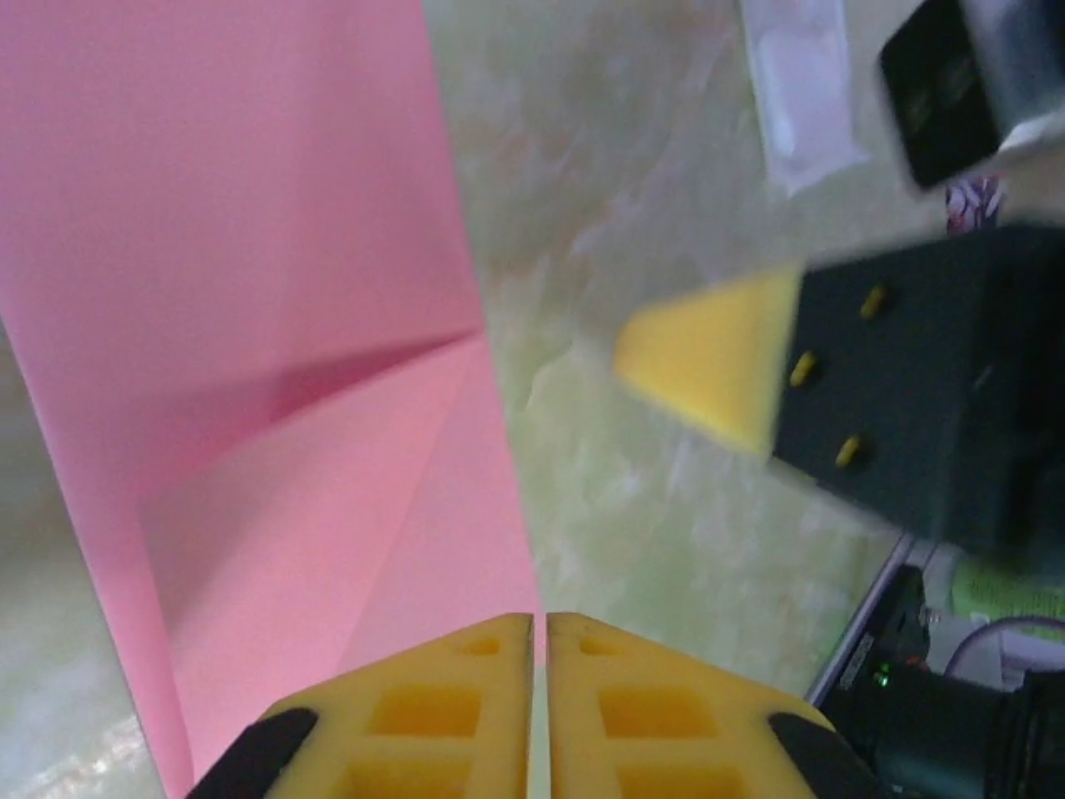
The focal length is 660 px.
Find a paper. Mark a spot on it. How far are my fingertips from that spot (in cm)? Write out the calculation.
Where the fingertips would meet: pixel (540, 603), depth ≈ 9.5 cm
Paper: pixel (242, 312), depth ≈ 13.1 cm
Forward = object depth - fingertip depth = 13.1 - 9.5 = 3.6 cm
Right of the fingertips ≈ -5.9 cm
Down from the fingertips ≈ -4.7 cm
Distance = √(forward² + right² + down²) = √(3.6² + (-5.9)² + (-4.7)²) = 8.4 cm
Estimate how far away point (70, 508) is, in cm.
11.2
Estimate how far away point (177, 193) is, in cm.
12.2
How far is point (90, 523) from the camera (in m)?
0.114
